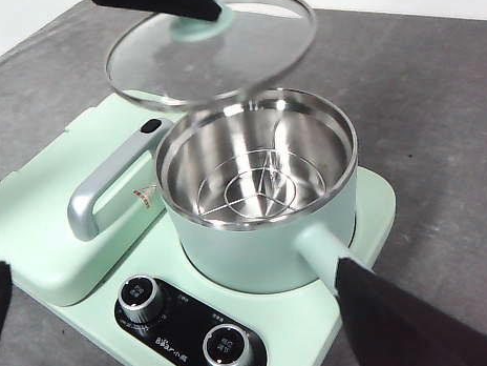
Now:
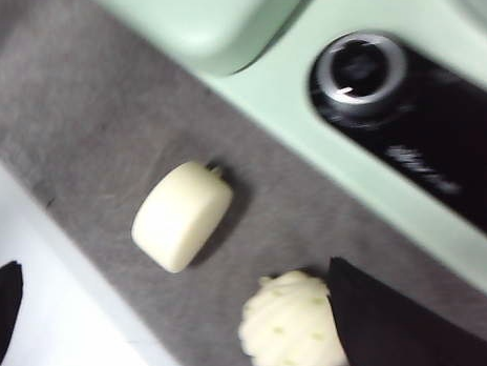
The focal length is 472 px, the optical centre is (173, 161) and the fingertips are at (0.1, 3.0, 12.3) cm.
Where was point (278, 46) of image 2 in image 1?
[101, 288]
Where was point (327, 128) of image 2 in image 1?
[124, 332]
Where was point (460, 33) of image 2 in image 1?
[190, 275]
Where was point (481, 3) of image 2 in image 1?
[194, 259]
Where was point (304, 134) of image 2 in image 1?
[111, 337]
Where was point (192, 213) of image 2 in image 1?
out of view
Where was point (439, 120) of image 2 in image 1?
[179, 322]
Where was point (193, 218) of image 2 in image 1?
out of view
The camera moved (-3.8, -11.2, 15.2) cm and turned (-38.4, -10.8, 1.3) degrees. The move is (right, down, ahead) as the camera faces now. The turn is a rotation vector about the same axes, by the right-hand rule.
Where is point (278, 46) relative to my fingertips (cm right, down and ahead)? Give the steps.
Match in image 1: (101, 288)
Lens distortion: small
Corrected for the turn = (101, 288) rotated by (38.4, 10.8, -1.3) degrees = (192, -43)
Parallax in y = -43 − 46 = -89 px
Pixels from centre = -43 − 161 = -204 px
Depth = (focal length × move down − pixels from centre × move ahead) ÷ parallax = (472 × (-11.2) − (-204) × 15.2) ÷ (-89) = (-5286.4 − (-3100.8)) ÷ (-89) = -2185.6 ÷ (-89) = 24.6 cm
Right of the camera = (x − centre x) × depth ÷ focal length = (278 − 173) × 24.6 ÷ 472 = 5.5 cm
Down from the camera = (y − centre y) × depth ÷ focal length = (46 − 161) × 24.6 ÷ 472 = -6.0 cm
Offset = (right, down, depth) − fingertips = (5.5, -6.0, 24.6) − (0.1, 3.0, 12.3) = (5.4, -9.0, 12.3) cm
Between the fingers? no
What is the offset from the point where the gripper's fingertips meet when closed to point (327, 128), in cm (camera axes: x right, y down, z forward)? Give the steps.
Match in image 1: (124, 332)
Lens distortion: small
Corrected for the turn = (124, 332) rotated by (38.4, 10.8, -1.3) degrees = (217, 2)
Parallax in y = 2 − 128 = -126 px
Pixels from centre = 2 − 161 = -159 px
Depth = (focal length × move down − pixels from centre × move ahead) ÷ parallax = (472 × (-11.2) − (-159) × 15.2) ÷ (-126) = (-5286.4 − (-2416.8)) ÷ (-126) = -2869.6 ÷ (-126) = 22.8 cm
Right of the camera = (x − centre x) × depth ÷ focal length = (327 − 173) × 22.8 ÷ 472 = 7.4 cm
Down from the camera = (y − centre y) × depth ÷ focal length = (128 − 161) × 22.8 ÷ 472 = -1.6 cm
Offset = (right, down, depth) − fingertips = (7.4, -1.6, 22.8) − (0.1, 3.0, 12.3) = (7.3, -4.6, 10.5) cm
Between the fingers? no
